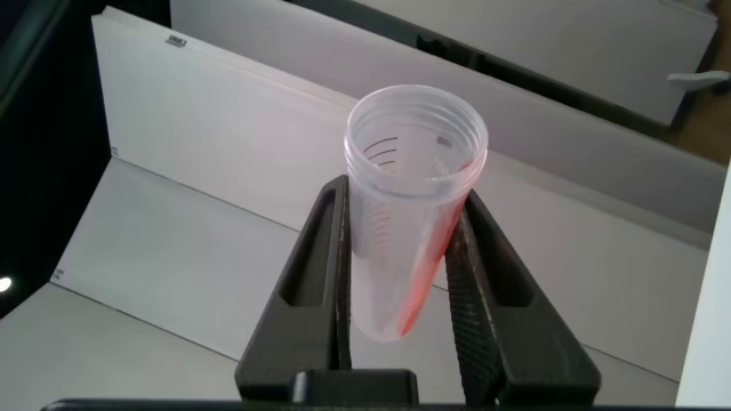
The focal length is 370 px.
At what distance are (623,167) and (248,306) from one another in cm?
112.0

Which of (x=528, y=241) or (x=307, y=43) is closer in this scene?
(x=528, y=241)

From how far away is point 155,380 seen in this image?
95.7cm

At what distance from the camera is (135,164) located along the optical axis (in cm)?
111.1

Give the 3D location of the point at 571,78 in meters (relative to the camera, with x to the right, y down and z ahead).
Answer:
(0.795, -0.471, 1.370)

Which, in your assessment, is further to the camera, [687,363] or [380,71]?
[380,71]

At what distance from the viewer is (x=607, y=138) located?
992mm

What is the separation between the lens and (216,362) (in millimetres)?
1027

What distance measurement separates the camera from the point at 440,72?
1.010 m

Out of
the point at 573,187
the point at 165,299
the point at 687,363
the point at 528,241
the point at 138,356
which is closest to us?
the point at 687,363

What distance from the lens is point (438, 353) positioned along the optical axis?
1.025 metres

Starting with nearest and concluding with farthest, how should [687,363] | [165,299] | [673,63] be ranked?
[687,363] → [165,299] → [673,63]

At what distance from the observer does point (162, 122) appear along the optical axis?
3.262 feet

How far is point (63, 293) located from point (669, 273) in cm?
160.8

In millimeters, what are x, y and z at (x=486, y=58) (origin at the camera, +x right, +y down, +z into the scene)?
(492, -563, 1425)

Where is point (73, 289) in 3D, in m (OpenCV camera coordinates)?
(-0.841, 0.252, 1.078)

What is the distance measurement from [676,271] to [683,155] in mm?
341

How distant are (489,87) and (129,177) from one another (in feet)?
3.556

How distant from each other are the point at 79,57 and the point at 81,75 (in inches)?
4.13

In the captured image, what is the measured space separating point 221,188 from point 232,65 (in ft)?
1.201

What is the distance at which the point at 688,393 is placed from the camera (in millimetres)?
277

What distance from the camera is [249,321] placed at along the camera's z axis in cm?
105.4

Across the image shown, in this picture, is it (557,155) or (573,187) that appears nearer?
(573,187)
